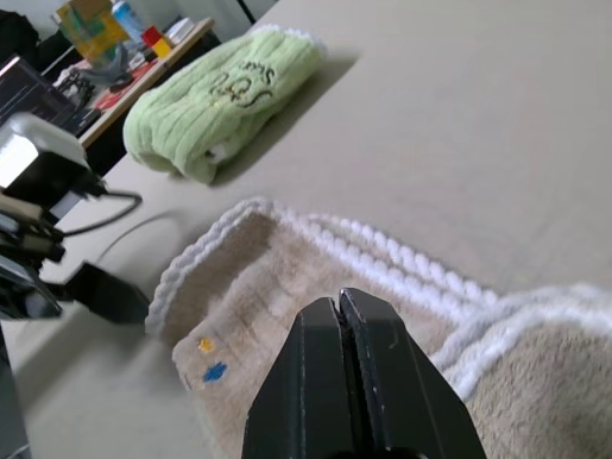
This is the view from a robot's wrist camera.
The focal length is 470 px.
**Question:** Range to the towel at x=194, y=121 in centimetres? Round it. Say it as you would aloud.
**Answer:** thirty-six centimetres

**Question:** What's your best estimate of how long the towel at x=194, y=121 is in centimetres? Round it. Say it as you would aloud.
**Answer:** sixteen centimetres

